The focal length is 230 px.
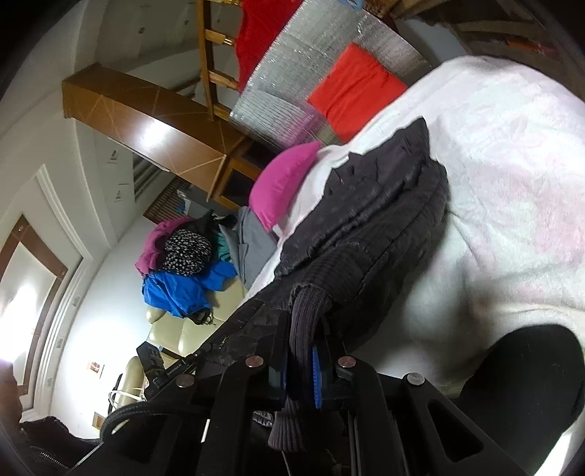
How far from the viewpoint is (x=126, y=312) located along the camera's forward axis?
3292 millimetres

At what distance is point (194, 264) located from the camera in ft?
3.239

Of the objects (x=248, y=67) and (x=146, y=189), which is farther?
(x=146, y=189)

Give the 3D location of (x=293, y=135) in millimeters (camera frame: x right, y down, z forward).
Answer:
(-12, -700, 1148)

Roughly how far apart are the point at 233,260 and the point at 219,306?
238mm

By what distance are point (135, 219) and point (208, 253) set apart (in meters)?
4.519

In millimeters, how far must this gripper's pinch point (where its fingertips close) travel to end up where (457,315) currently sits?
169

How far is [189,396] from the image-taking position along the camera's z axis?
2.42 inches

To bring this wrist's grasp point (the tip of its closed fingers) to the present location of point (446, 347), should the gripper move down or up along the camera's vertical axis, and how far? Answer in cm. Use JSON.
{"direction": "down", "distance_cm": 5.1}

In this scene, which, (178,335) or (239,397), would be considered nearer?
(239,397)

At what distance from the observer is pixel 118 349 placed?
2939 mm

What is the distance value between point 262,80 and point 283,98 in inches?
6.10

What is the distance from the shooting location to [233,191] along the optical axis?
54.22 inches

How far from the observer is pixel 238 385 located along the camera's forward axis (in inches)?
2.61

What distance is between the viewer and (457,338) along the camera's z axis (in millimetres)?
164

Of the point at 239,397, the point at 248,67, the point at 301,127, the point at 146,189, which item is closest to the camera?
the point at 239,397

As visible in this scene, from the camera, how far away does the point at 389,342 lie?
239 millimetres

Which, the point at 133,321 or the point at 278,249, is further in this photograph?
the point at 133,321

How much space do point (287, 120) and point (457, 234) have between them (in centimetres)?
114.9

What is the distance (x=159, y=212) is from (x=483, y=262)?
216.71 inches

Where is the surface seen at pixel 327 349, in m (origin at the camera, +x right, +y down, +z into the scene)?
(0.014, 0.040, 0.091)

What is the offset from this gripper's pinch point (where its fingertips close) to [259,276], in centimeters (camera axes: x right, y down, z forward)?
(-15.5, 4.6, 83.6)

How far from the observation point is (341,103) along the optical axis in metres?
0.792

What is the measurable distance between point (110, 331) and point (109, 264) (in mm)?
1391

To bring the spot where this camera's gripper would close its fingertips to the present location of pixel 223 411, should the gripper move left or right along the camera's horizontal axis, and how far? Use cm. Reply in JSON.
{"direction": "left", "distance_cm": 2.3}

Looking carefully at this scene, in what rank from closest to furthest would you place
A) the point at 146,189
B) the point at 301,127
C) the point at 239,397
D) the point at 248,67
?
the point at 239,397
the point at 248,67
the point at 301,127
the point at 146,189

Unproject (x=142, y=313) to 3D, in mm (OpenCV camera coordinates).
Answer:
(-2876, 1043, 3436)
